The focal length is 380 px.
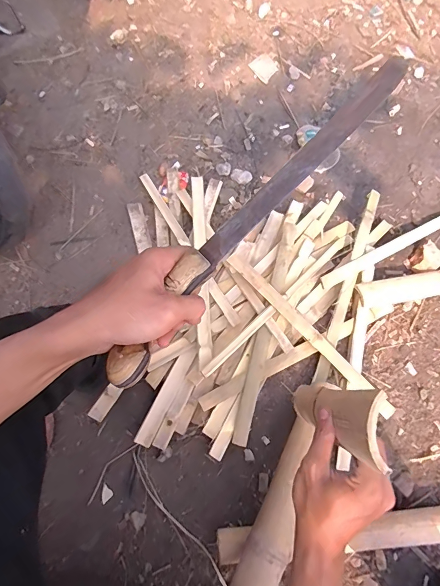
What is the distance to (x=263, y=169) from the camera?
3.654ft

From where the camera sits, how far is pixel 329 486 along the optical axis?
0.366m

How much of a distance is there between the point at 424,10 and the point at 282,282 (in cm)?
129.0

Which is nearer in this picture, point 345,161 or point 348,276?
point 348,276

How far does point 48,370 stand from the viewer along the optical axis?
31.0 centimetres

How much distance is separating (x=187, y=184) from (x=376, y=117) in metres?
0.652

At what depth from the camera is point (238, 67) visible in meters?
1.245

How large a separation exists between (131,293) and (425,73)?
4.762 ft

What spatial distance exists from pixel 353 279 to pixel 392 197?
13.52 inches

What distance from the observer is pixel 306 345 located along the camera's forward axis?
2.882ft

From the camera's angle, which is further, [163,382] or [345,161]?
[345,161]

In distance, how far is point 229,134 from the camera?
1141mm

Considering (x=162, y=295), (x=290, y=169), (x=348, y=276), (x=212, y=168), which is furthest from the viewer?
(x=212, y=168)

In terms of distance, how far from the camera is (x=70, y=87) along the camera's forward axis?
118.7 centimetres

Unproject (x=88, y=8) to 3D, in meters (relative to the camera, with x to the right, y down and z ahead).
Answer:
(-0.462, -1.000, 1.331)

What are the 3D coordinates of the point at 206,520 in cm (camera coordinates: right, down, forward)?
(-2.9, 47.5, 79.0)

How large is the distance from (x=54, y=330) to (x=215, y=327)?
599 mm

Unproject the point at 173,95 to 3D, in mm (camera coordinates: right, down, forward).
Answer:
(-144, -615, 1184)

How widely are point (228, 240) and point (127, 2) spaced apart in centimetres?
147.1

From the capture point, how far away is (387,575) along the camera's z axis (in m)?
0.761

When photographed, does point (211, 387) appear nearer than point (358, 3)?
Yes

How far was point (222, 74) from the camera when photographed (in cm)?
122.7

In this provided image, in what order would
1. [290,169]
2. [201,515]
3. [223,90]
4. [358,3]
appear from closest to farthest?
[290,169] → [201,515] → [223,90] → [358,3]
